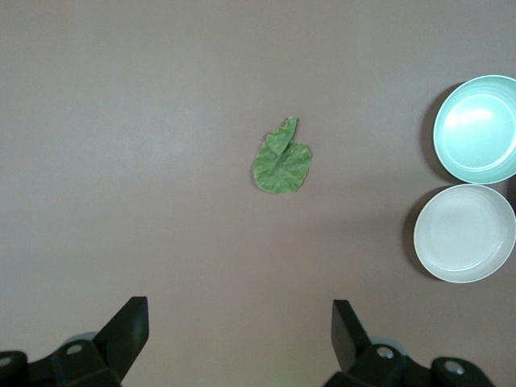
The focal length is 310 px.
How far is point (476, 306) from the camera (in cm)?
64.5
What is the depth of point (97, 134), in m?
0.606
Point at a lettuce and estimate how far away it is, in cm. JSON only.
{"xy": [281, 161], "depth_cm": 60.7}
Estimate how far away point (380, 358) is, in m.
0.102
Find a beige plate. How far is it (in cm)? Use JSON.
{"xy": [465, 234], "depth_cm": 61.7}
